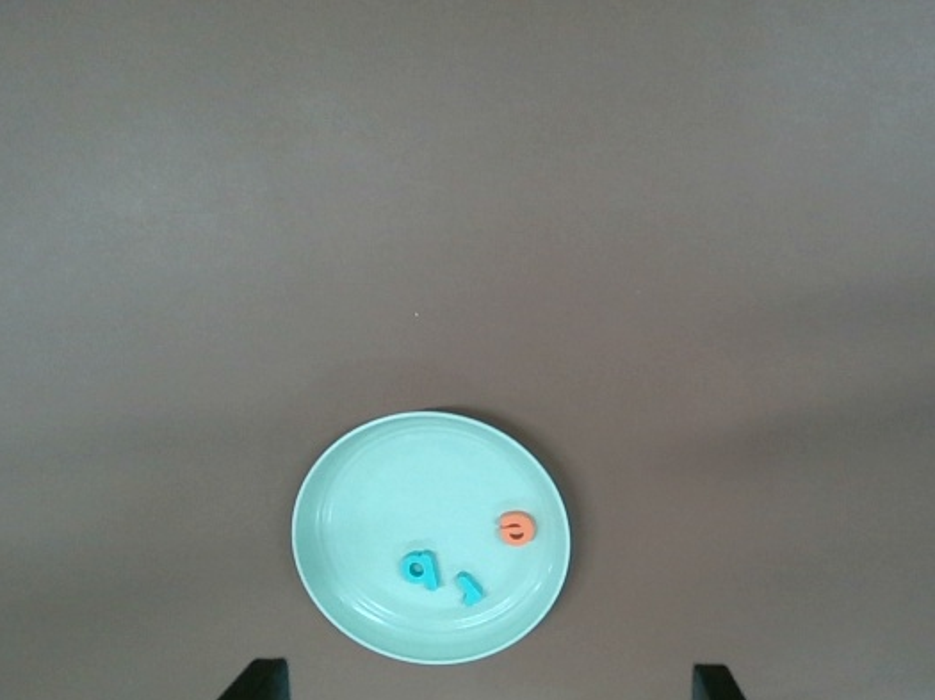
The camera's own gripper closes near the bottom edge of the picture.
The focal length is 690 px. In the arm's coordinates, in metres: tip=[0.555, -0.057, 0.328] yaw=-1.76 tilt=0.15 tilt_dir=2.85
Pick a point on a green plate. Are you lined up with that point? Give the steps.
Green plate: at (351, 533)
Spot straight below the gripper: (529, 388)
Offset right in the image ~ -0.133 m
Offset up in the image ~ -0.108 m
Image right, in the arm's axes = (cos(yaw), sin(yaw)) = (cos(-1.76), sin(-1.76)) = (-0.188, -0.982)
Image up, in the arm's axes = (-sin(yaw), cos(yaw)) = (0.982, -0.188)
Move = offset right * image right + offset up * image up = -0.133 * (-0.188, -0.982) + (-0.108) * (0.982, -0.188) = (-0.081, 0.151) m
Goal = tip + move = (0.555, -0.057) + (-0.081, 0.151) = (0.474, 0.094) m
Length of the move = sqrt((-0.081)**2 + 0.151**2) = 0.171 m
Lined up (within 0.02 m)? 0.171 >= 0.02, so no
